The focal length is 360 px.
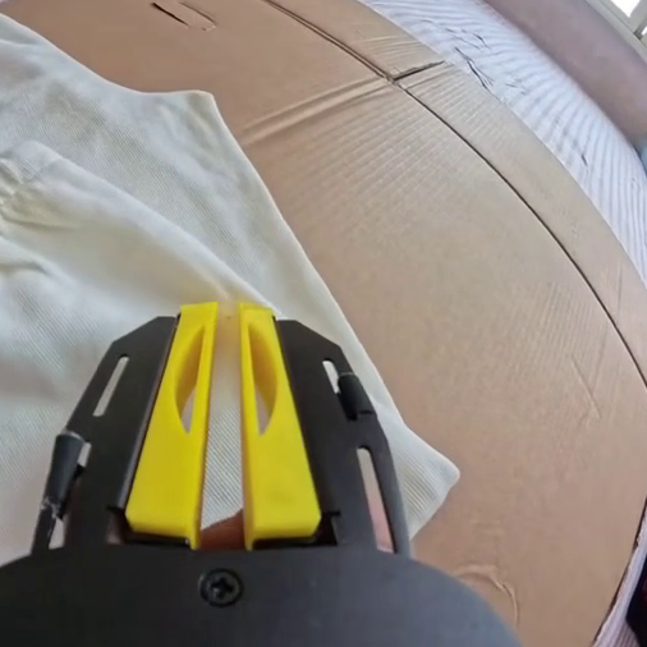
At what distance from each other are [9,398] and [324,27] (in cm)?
82.2

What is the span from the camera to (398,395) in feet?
1.13

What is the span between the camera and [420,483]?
0.825 ft

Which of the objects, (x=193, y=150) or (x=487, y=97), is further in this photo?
(x=487, y=97)

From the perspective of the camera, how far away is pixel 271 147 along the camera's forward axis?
39.9 centimetres

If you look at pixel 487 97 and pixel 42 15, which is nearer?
pixel 42 15

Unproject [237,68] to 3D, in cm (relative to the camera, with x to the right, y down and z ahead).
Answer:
(-10.7, -37.8, 44.4)

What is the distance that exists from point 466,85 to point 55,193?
89.3 centimetres

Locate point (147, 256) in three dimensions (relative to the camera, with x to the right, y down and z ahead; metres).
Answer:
(-0.136, -0.053, 0.254)

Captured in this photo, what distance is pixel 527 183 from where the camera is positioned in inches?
25.09

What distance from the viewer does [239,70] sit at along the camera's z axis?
0.44 metres

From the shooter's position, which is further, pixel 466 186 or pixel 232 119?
pixel 466 186

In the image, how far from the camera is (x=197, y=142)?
326 millimetres

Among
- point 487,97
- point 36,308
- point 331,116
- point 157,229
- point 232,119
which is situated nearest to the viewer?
point 36,308

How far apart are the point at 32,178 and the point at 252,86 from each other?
34.6cm

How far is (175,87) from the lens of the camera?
1.259ft

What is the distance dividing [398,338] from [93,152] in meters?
0.36

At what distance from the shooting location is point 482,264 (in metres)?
0.47

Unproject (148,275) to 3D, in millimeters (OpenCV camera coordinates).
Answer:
(-136, -38, 259)

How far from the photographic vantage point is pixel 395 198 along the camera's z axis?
1.467ft

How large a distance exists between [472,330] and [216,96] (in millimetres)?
431

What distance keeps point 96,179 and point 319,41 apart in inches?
21.96

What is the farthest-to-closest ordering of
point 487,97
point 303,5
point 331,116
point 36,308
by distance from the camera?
point 487,97 > point 303,5 > point 331,116 > point 36,308
